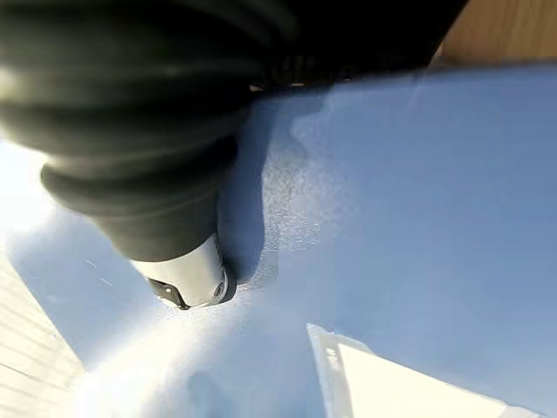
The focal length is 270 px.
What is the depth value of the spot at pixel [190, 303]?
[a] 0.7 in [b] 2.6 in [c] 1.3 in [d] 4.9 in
[d]

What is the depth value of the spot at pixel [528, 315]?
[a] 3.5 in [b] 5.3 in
[a]

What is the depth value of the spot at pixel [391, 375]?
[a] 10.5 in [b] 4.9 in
[b]

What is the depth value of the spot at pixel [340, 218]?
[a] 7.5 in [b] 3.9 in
[b]

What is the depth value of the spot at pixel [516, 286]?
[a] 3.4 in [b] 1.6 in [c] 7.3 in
[a]

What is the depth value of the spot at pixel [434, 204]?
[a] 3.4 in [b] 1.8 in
[a]

